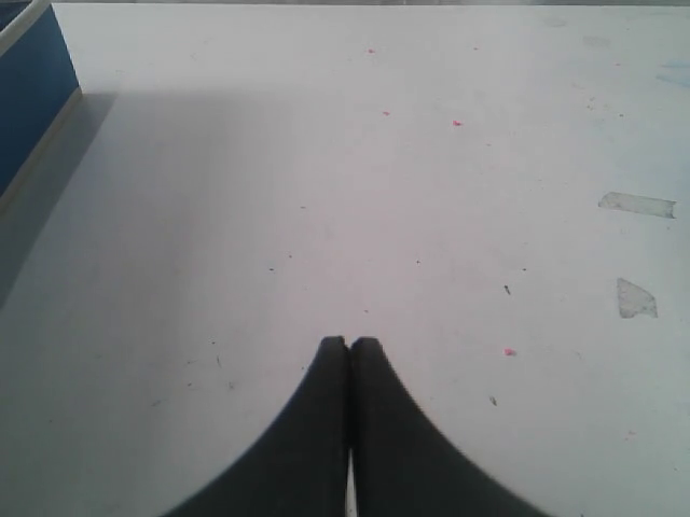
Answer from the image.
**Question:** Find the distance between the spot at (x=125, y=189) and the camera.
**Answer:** I'd estimate 369 mm.

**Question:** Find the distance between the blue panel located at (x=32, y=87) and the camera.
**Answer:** I'd estimate 381 mm.

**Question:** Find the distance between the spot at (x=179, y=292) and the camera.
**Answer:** I'd estimate 300 mm.

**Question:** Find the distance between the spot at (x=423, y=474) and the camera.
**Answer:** I'd estimate 67 mm.

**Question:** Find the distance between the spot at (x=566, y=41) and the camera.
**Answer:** I'd estimate 563 mm.

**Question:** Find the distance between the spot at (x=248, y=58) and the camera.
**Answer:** I'd estimate 517 mm.

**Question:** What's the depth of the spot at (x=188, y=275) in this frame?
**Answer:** I'd say 310 mm.

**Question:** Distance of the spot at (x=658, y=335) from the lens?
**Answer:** Looks like 285 mm.

